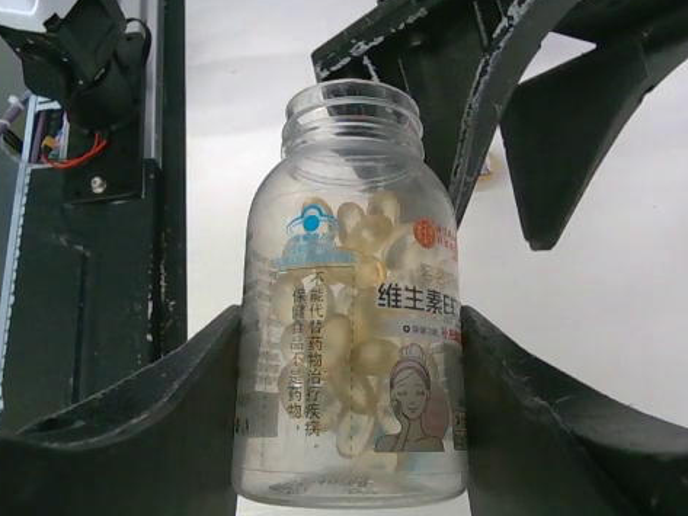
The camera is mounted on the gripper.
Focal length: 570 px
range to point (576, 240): 48 centimeters
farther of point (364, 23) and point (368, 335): point (364, 23)
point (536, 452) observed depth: 8 centimeters
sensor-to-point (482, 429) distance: 11 centimeters
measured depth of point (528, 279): 47 centimeters
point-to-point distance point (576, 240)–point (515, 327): 10 centimeters
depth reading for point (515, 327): 45 centimeters
